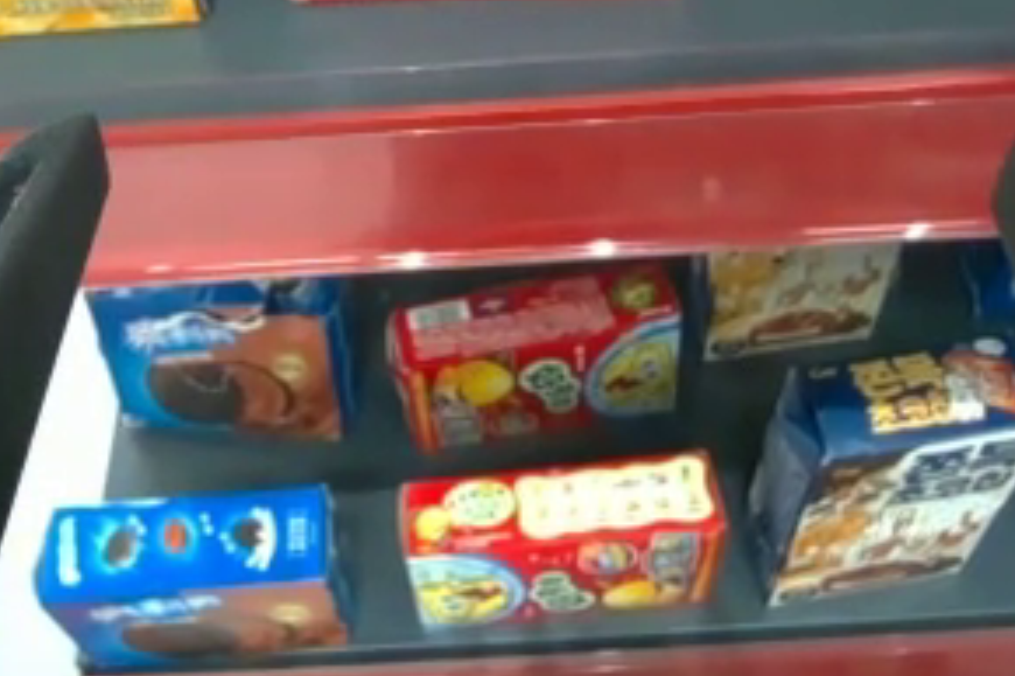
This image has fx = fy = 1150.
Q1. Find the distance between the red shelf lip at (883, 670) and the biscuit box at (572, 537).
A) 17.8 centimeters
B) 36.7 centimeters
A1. A

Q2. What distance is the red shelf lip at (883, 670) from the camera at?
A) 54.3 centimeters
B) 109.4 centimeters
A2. A

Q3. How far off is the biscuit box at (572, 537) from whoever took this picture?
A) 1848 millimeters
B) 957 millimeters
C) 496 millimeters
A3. C

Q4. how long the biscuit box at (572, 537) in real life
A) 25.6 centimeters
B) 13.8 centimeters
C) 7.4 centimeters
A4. B

